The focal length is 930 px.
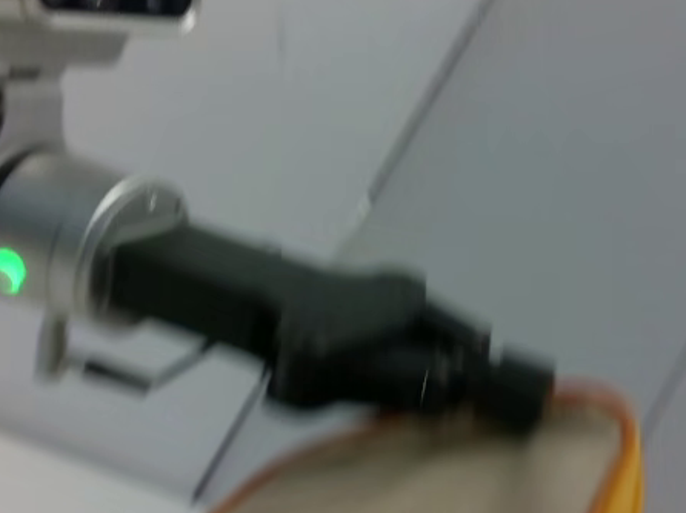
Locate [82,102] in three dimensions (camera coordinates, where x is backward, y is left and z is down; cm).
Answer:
(-84.0, 22.7, -13.5)

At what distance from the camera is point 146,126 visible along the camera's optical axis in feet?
2.88

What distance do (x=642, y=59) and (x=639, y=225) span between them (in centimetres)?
16.1

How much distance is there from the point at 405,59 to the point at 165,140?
254 mm

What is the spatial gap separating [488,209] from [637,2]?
227 mm

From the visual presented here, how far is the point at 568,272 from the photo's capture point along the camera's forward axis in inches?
31.28

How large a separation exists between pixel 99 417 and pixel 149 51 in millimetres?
359

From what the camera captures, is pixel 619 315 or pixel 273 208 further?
pixel 273 208

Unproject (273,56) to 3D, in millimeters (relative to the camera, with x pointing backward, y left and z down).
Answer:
(-919, 67, -194)

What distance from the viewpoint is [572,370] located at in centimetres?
75.8

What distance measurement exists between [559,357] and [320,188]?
31.6 cm

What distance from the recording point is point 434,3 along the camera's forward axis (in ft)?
3.09

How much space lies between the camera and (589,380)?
2.435 ft

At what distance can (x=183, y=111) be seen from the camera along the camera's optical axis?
0.89m

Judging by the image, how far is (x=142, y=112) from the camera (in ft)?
2.85

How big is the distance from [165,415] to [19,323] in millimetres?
187

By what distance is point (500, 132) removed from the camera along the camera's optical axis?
88.6 centimetres

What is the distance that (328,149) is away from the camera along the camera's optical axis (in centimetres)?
95.6

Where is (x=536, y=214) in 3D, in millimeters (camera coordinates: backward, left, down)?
(-844, -176, -39)

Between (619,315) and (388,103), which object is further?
(388,103)
